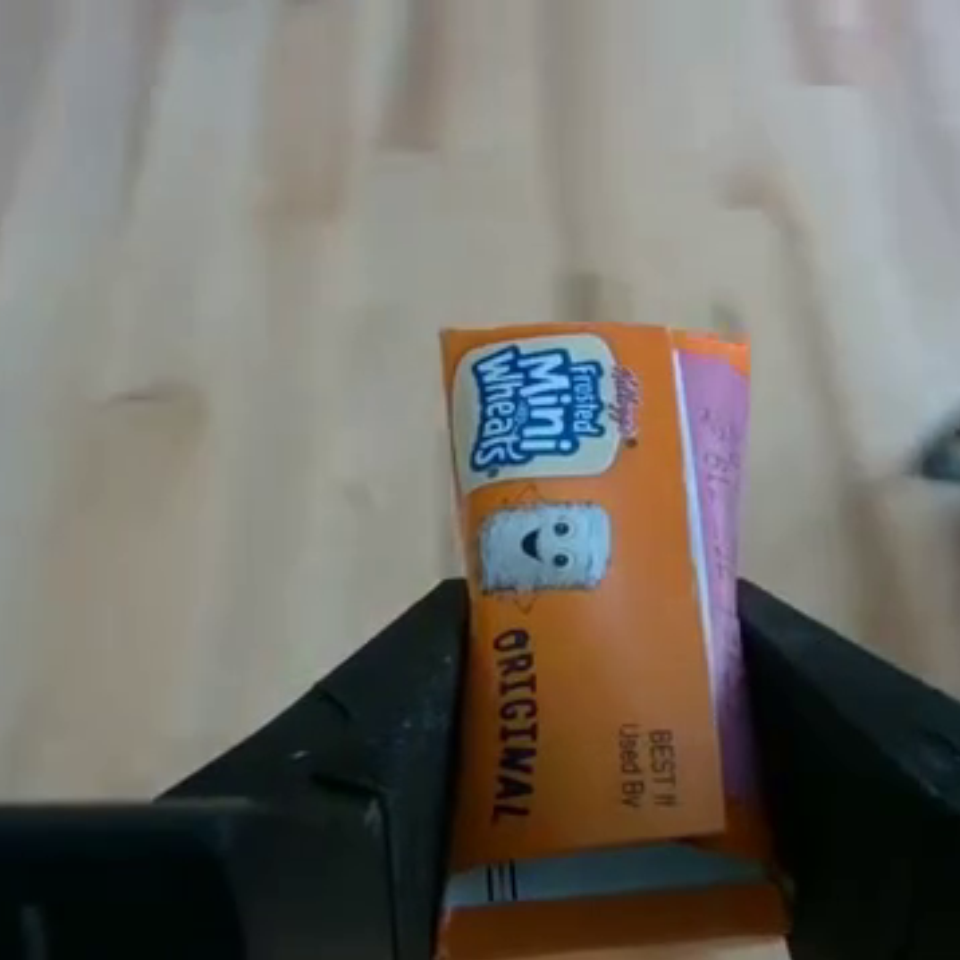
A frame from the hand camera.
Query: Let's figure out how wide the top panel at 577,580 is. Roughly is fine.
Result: 23mm
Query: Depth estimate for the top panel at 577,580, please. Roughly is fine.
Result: 88mm
